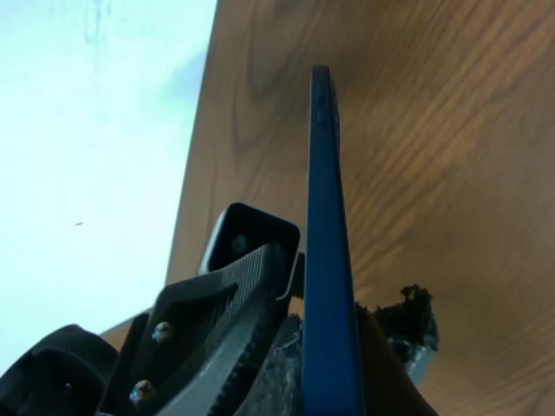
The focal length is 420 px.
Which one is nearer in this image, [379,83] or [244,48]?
[379,83]

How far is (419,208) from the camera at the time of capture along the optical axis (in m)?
0.40

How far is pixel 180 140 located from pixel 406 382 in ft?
2.00

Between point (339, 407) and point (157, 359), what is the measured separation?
92 mm

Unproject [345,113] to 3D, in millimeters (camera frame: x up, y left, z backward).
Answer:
(98, -71, -428)

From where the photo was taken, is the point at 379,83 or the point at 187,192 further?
the point at 187,192

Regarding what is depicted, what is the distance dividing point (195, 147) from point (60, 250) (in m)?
0.24

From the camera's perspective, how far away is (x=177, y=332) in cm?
14.7

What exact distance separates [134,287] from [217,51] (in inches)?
19.70

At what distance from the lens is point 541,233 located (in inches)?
12.69

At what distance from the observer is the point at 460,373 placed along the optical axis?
42.9cm

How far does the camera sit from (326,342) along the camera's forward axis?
2.79 inches

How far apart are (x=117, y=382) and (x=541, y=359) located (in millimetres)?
372

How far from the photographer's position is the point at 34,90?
0.45 meters

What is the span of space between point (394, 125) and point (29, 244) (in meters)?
0.50

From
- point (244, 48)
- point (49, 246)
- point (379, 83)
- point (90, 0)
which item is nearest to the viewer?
point (379, 83)

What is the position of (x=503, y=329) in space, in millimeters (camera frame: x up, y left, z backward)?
(-114, -212, -375)

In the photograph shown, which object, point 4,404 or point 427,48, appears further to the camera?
point 427,48

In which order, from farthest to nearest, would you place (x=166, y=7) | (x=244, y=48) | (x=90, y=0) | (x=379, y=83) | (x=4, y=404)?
(x=244, y=48)
(x=166, y=7)
(x=90, y=0)
(x=379, y=83)
(x=4, y=404)

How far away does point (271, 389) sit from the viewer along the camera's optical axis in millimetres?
66

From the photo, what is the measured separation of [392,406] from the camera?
58mm

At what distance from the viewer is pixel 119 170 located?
1.969 feet

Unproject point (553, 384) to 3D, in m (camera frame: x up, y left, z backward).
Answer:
(-0.160, -0.249, -0.357)
